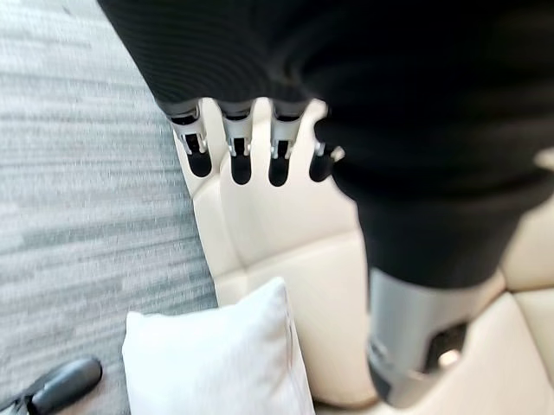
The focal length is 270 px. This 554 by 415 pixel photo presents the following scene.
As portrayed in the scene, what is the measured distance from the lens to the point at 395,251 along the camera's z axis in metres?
0.069

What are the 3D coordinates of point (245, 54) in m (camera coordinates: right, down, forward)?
(-0.009, -0.043, 0.069)

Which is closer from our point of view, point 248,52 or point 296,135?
point 248,52

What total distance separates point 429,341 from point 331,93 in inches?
2.77

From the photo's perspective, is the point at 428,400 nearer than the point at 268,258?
Yes

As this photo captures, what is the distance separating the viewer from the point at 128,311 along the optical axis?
566 millimetres

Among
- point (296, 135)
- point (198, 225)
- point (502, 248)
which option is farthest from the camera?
point (198, 225)

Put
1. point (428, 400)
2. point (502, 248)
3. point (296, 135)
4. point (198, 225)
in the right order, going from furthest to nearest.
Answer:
point (198, 225) > point (428, 400) > point (296, 135) > point (502, 248)

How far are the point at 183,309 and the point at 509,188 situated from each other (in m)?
0.656

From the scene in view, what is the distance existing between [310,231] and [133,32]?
38.2cm

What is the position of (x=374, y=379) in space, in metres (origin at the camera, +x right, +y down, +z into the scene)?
(0.031, 0.053, 0.092)

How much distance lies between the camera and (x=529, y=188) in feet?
0.181

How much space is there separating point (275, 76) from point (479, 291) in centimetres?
7.8

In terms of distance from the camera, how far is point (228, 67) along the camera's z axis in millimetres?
75

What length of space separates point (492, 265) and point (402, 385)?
0.157 ft

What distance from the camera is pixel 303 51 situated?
0.061m

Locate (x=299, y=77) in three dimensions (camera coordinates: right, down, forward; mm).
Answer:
(4, -37, 69)

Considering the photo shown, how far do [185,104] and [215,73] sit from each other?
0.028 metres

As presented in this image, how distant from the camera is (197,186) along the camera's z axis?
0.692 metres

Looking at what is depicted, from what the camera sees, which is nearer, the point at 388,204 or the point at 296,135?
the point at 388,204

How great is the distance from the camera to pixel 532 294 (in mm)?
556

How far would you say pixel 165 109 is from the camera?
10.7cm

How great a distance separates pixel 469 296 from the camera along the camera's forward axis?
0.068 meters
